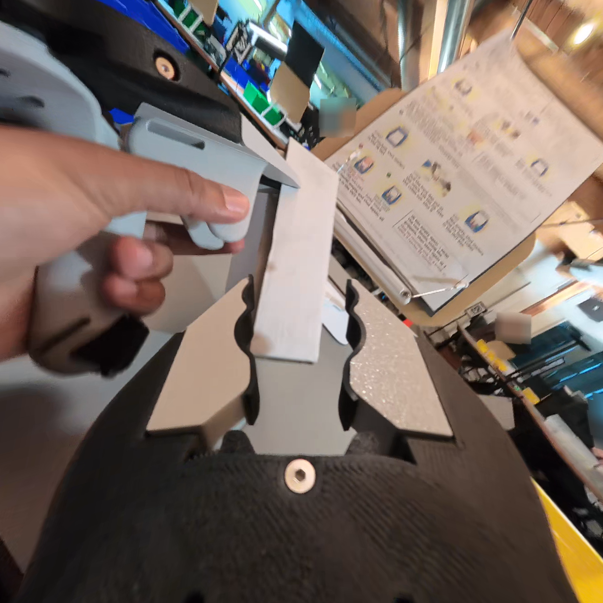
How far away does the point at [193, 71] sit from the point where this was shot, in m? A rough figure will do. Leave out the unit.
0.09

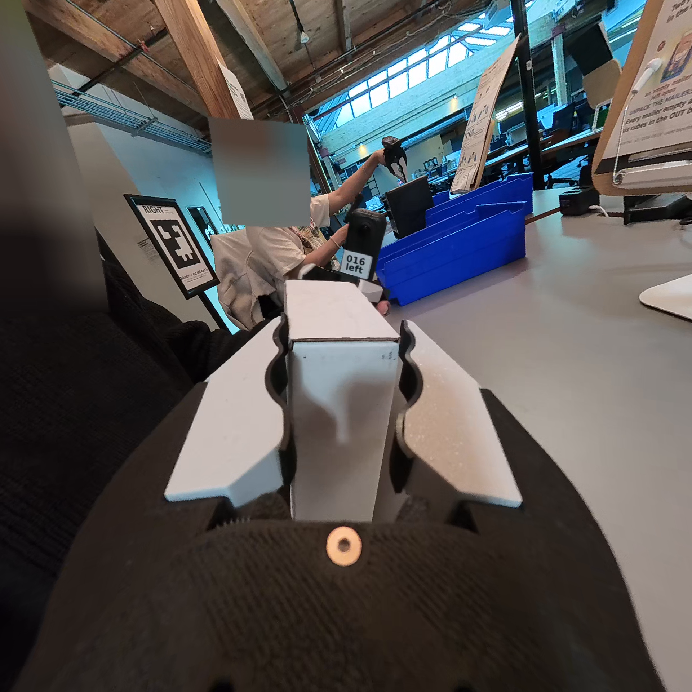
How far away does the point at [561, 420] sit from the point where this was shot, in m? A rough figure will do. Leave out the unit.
0.24

